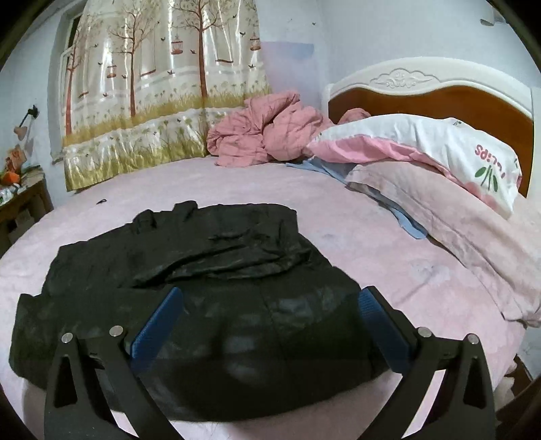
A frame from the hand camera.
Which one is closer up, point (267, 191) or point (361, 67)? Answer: Point (267, 191).
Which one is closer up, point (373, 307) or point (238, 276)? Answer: Point (373, 307).
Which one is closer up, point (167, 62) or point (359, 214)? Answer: Point (359, 214).
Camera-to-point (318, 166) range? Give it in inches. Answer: About 30 inches.
